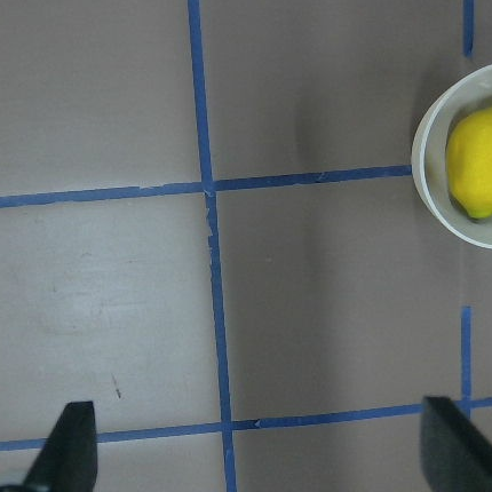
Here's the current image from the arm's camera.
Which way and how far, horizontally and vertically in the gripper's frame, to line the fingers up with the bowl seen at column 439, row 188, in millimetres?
199 right, 51 up
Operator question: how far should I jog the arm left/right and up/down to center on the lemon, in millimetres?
215 right, 75 up
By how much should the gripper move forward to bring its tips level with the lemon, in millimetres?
287
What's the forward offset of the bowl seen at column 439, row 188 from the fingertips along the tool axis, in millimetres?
340
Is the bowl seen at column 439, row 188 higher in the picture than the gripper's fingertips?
yes
